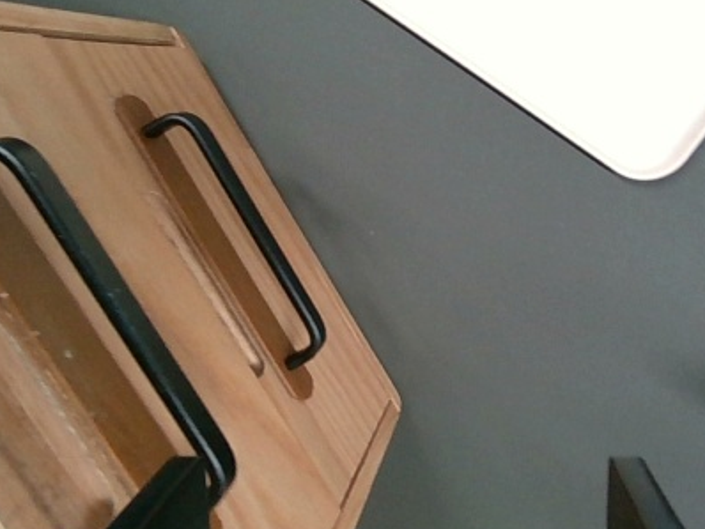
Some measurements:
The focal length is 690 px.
> Need depth of the point at (x=576, y=92) from the camera. Report lengths in metres.
The camera is 0.461 m from the point at (x=576, y=92).
> Is distance camera to the point at (x=181, y=98) smaller than 0.8 m?
yes
> Tell which is farther away: the point at (x=635, y=381) or the point at (x=293, y=291).
The farther one is the point at (x=635, y=381).
> Range to the point at (x=581, y=384), in metres?
0.525 m or so.
> Find the distance between the point at (x=459, y=34) and the camera. Report lengths in metres.
Roughly 0.471 m.
